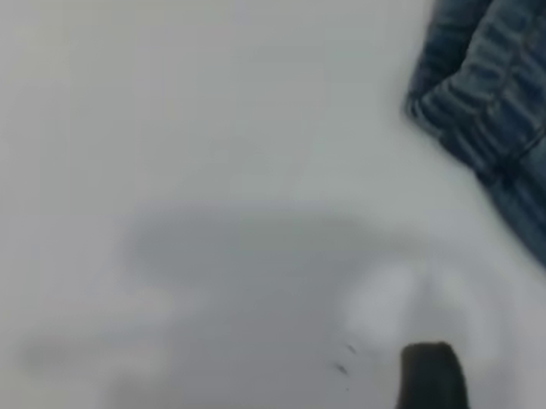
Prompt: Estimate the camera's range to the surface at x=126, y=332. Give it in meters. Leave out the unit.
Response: 0.340

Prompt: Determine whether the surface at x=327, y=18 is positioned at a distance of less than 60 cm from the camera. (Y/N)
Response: Y

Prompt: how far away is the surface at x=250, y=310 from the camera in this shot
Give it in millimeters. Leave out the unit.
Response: 345

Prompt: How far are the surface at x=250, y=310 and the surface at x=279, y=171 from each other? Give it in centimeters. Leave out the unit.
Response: 5.6

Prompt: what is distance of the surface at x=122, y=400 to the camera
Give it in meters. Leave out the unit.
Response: 0.335

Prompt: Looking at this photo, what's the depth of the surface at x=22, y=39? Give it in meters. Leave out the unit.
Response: 0.358

